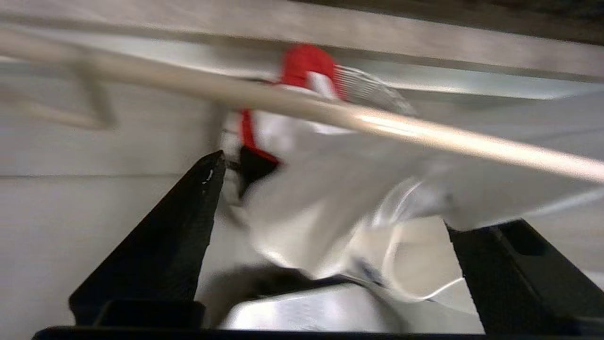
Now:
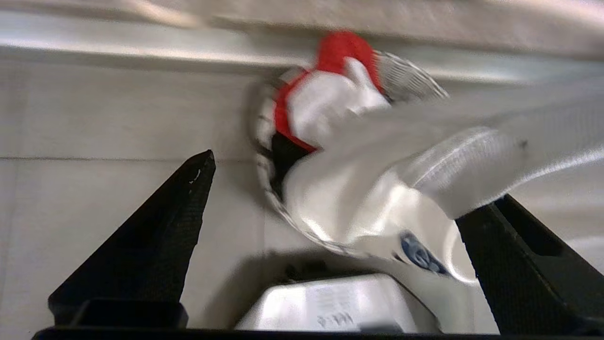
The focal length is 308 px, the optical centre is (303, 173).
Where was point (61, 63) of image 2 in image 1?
[6, 73]
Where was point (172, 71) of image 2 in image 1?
[133, 83]
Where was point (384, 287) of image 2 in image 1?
[355, 297]
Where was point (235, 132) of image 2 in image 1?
[201, 145]
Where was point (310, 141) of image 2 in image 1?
[275, 153]
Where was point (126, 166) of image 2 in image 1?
[82, 183]
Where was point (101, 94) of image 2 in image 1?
[54, 107]
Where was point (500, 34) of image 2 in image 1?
[453, 50]
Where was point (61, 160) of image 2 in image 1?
[6, 178]
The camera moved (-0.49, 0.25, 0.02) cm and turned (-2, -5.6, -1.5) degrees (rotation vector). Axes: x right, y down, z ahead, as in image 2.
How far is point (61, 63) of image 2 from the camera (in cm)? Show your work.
Same point in image 1: (6, 73)
Lens distortion: small
Without the rotation = (6, 73) rotated by (2, 5.6, 1.5) degrees = (59, 63)
Parallax in x = 59 − 61 = -2 px, too small to triangulate
Depth ≈ 76.9 cm
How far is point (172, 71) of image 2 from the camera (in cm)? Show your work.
Same point in image 1: (133, 83)
Lens distortion: small
Without the rotation = (133, 83) rotated by (2, 5.6, 1.5) degrees = (171, 72)
Parallax in x = 171 − 172 = -1 px, too small to triangulate
Depth ≈ 81.6 cm
